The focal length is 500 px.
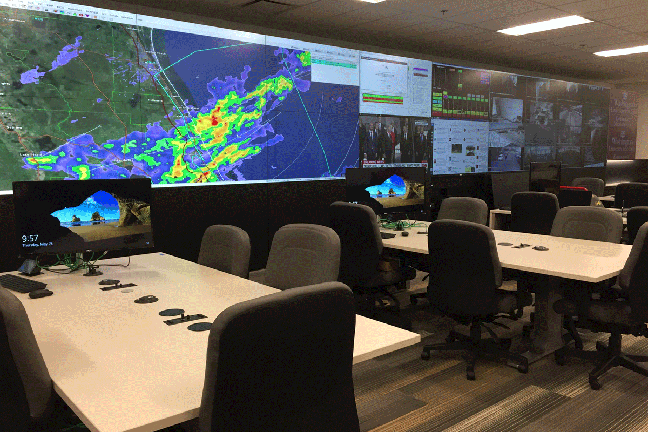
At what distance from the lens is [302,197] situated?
5.80 metres

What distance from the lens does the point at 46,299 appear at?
2324mm

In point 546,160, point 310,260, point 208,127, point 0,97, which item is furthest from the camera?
point 546,160

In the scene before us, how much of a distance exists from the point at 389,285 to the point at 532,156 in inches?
227

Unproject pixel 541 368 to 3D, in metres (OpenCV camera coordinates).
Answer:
(1.42, 1.00, 3.28)

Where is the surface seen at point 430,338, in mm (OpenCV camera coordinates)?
(813, 937, 3822)

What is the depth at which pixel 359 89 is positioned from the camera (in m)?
6.20

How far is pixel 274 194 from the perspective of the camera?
556 cm

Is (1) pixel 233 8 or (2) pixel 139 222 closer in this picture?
(2) pixel 139 222

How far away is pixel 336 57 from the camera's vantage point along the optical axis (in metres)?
5.94

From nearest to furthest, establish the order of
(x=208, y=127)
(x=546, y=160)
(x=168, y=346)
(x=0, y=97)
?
(x=168, y=346), (x=0, y=97), (x=208, y=127), (x=546, y=160)

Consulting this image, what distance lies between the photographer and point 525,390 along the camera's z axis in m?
2.97

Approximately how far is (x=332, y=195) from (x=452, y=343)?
2.93 m

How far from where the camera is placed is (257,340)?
47.1 inches

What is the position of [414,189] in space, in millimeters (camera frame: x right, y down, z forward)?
(842, -247, 4637)

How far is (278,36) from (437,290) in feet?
11.9

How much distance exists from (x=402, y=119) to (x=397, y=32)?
112cm

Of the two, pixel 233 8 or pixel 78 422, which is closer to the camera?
pixel 78 422

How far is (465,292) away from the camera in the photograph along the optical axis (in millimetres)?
3062

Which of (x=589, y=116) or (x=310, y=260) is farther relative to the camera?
(x=589, y=116)

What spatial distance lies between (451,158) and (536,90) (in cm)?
248

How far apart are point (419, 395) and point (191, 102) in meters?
3.47

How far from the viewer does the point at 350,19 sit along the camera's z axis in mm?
5863
